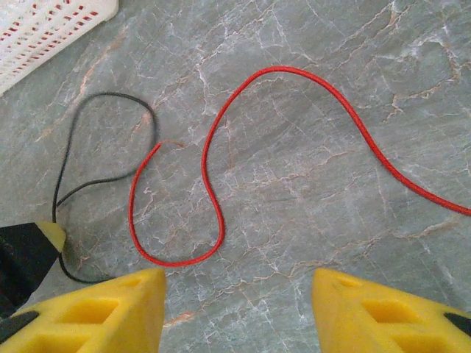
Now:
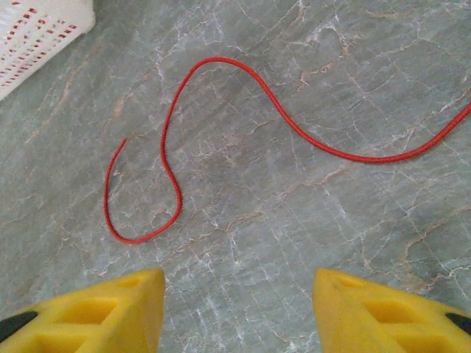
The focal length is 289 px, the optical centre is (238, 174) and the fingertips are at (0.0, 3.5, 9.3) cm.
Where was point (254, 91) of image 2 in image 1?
[327, 112]
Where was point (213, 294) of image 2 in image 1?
[271, 349]
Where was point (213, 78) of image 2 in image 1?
[272, 90]
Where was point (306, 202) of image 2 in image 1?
[397, 257]
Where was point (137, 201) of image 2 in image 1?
[174, 226]
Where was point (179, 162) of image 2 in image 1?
[227, 187]
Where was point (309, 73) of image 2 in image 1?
[404, 97]
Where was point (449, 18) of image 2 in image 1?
out of view
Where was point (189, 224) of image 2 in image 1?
[240, 263]
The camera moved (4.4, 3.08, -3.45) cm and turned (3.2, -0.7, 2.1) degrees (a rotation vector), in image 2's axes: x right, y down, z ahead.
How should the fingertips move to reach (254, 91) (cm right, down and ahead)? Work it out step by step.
Same point in image 1: (327, 112)
Lens distortion: small
Corrected for the turn = (327, 112) rotated by (-3.2, 0.7, -2.1) degrees = (328, 125)
Parallax in x = 328 − 254 = 74 px
Pixels from centre = 328 − 238 = 90 px
Depth = (focal length × move right − pixels from centre × move ahead) / parallax = (289 × 4.4 − 90 × (-3.45)) / 74 = (1271.6 − (-310.5)) / 74 = 1582.1 / 74 = 21.4 cm
Right of the camera = (x − centre x) × depth / focal length = (254 − 238) × 21.4 / 289 = 1.2 cm
Down from the camera = (y − centre y) × depth / focal length = (91 − 174) × 21.4 / 289 = -6.1 cm
From the fingertips = (right, down, depth) − fingertips = (1.2, -6.1, 21.4) − (0.0, 3.5, 9.3) = (1.2, -9.6, 12.1) cm
Between the fingers? no
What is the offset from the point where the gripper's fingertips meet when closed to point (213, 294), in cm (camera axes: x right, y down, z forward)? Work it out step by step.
Same point in image 1: (271, 349)
Lens distortion: small
Corrected for the turn = (271, 349) rotated by (-3.2, 0.7, -2.1) degrees = (283, 371)
Parallax in y = 371 − 294 = 77 px
Pixels from centre = 371 − 174 = 197 px
Depth = (focal length × move down − pixels from centre × move ahead) / parallax = (289 × 3.08 − 197 × (-3.45)) / 77 = (890.12 − (-679.65)) / 77 = 1569.77 / 77 = 20.4 cm
Right of the camera = (x − centre x) × depth / focal length = (213 − 238) × 20.4 / 289 = -1.8 cm
Down from the camera = (y − centre y) × depth / focal length = (294 − 174) × 20.4 / 289 = 8.5 cm
From the fingertips = (right, down, depth) − fingertips = (-1.8, 8.5, 20.4) − (0.0, 3.5, 9.3) = (-1.8, 5.0, 11.1) cm
Between the fingers? no
